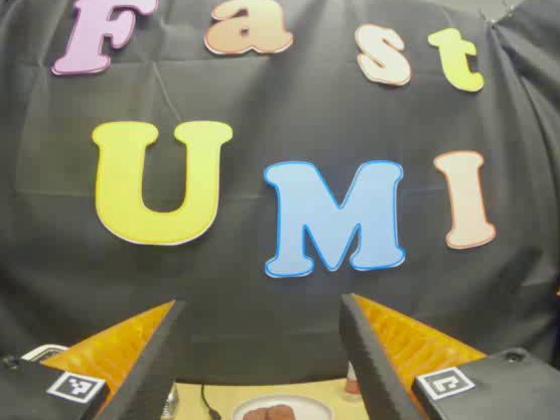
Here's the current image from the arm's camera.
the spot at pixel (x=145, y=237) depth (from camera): 67 centimeters.
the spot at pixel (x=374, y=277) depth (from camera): 75 centimeters.
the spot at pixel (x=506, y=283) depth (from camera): 80 centimeters.
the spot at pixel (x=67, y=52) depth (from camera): 68 centimeters.
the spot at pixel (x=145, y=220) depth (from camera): 67 centimeters.
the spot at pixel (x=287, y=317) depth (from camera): 73 centimeters.
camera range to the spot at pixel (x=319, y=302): 73 centimeters.
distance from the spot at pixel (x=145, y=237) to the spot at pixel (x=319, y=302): 43 centimeters.
